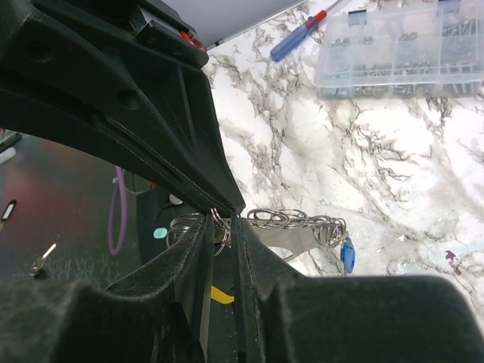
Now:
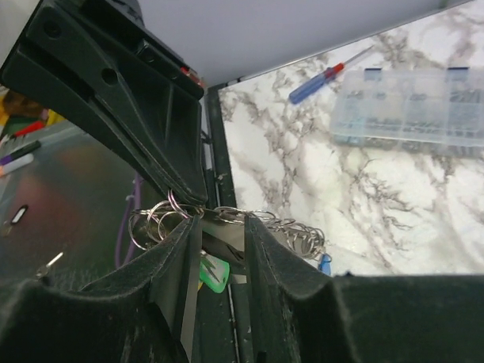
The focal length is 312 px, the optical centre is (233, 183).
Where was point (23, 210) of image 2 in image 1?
[12, 205]
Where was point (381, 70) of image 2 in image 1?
[366, 11]
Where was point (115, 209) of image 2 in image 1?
[103, 193]
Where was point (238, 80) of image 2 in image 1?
[217, 43]
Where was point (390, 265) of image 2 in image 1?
[389, 218]
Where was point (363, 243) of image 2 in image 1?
[360, 199]
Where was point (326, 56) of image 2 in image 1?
[307, 5]
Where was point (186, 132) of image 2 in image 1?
moved
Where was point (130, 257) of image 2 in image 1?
[123, 242]
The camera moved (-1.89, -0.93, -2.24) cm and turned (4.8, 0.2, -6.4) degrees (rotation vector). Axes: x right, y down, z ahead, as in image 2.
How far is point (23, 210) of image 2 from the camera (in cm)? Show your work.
In image 1: (12, 205)
Lens distortion: small
Without the rotation = (12, 205) rotated by (-4.8, -0.2, 6.4) degrees = (6, 206)
Shift in x = 6 - 23 = -17 px
Pixels from centre = 6 - 233 = -227 px
Depth = (focal length * move right - pixels from centre * move ahead) / shift = (312 * (-1.89) - (-227) * (-2.24)) / (-17) = (-589.68 - 508.48) / (-17) = -1098.16 / (-17) = 64.6 cm
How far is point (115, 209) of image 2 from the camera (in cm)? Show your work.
In image 1: (103, 193)
Lens distortion: small
Without the rotation = (103, 193) rotated by (-4.8, -0.2, 6.4) degrees = (99, 205)
Shift in x = 99 - 115 = -16 px
Pixels from centre = 99 - 233 = -134 px
Depth = (focal length * move right - pixels from centre * move ahead) / shift = (312 * (-1.89) - (-134) * (-2.24)) / (-16) = (-589.68 - 300.16) / (-16) = -889.84 / (-16) = 55.6 cm
